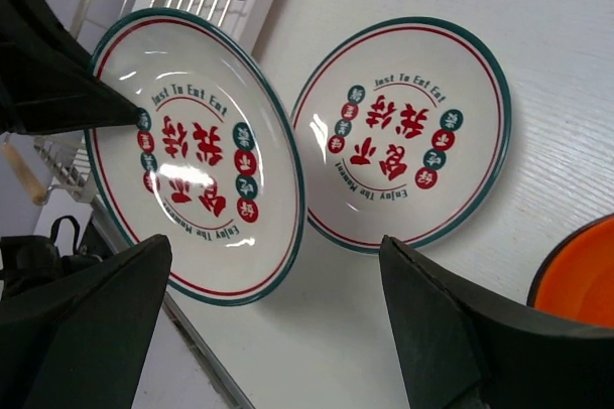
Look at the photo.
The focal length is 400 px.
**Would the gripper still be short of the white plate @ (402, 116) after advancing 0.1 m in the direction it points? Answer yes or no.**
yes

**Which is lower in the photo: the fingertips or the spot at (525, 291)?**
the spot at (525, 291)

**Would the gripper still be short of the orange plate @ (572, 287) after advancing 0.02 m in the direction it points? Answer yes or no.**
yes

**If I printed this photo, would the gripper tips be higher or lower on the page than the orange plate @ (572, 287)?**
higher

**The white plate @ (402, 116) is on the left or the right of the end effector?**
right

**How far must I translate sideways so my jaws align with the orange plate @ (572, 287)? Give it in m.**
0.181 m right

